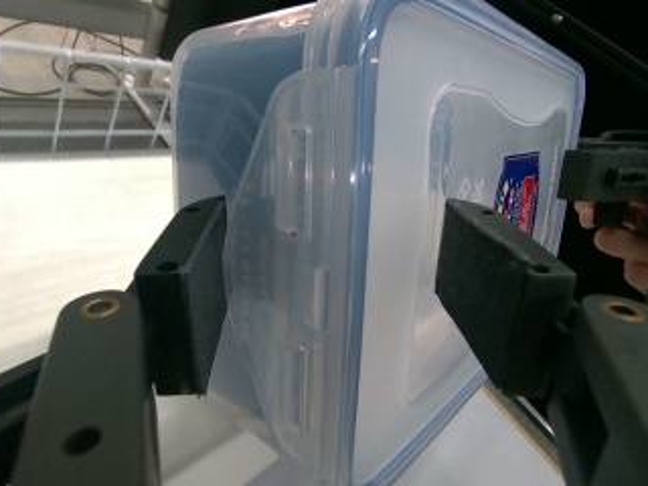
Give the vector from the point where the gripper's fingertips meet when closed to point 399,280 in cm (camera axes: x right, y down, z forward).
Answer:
(2.1, 1.5, 1.7)

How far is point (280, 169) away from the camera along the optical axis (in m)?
0.100

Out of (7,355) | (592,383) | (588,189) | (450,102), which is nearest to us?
(592,383)

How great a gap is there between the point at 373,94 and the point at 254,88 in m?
0.031

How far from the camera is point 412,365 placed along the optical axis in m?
0.151

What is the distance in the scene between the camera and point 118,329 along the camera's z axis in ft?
0.218

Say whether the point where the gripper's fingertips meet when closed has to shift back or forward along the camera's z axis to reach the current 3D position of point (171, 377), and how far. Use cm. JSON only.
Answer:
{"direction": "back", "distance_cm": 2.7}

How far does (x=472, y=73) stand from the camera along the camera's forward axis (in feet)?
0.453

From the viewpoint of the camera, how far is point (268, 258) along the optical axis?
0.110 m

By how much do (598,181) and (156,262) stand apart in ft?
0.680

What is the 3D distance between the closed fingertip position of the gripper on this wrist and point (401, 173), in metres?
0.023

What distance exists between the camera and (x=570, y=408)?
2.90 inches

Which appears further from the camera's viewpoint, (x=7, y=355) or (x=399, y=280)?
(x=7, y=355)

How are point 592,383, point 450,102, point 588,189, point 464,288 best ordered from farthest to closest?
1. point 588,189
2. point 450,102
3. point 464,288
4. point 592,383

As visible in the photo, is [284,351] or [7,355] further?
[7,355]

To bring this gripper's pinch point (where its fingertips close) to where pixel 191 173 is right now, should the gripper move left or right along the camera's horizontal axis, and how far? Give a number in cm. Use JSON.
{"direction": "left", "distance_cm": 4.2}

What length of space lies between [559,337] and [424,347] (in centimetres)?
8.4

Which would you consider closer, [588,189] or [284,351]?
[284,351]

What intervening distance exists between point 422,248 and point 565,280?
6.3 centimetres

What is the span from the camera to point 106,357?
0.061m

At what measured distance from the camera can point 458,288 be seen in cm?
10.0

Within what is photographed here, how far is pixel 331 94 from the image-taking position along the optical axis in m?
0.090

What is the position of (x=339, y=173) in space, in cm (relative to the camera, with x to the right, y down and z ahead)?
(0.3, -1.5, 9.2)

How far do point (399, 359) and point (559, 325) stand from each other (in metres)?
0.068

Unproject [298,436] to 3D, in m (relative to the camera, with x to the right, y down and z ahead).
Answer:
(-0.007, 0.054, 0.122)

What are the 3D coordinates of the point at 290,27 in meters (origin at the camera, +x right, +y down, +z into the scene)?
(-0.007, -0.048, 0.097)
